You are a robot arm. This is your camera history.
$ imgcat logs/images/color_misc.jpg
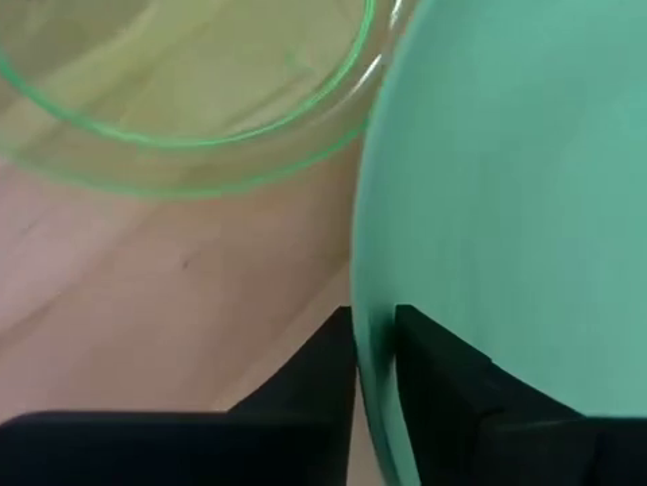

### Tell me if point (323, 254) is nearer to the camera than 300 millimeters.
Yep.

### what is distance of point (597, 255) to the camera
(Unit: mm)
122

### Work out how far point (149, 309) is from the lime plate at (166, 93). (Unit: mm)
60

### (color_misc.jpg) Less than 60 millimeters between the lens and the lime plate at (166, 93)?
Nope.

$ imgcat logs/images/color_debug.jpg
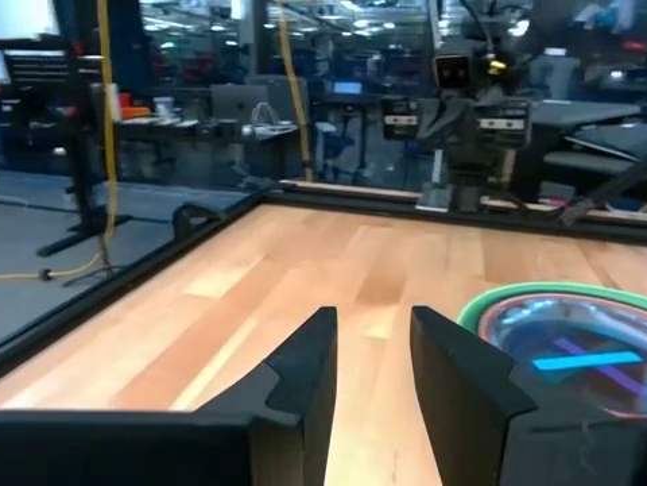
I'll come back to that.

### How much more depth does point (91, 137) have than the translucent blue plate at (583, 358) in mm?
2082

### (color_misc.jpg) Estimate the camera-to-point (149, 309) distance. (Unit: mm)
117

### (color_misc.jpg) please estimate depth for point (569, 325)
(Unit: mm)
120

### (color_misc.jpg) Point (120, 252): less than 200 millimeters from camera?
Yep.

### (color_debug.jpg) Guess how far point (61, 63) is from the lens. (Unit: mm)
2144

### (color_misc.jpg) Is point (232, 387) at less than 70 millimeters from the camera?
Nope.

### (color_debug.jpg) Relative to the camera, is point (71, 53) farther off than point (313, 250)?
Yep.

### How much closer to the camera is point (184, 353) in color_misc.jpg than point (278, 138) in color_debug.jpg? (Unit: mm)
2133

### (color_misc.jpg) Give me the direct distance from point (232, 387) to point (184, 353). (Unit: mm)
16

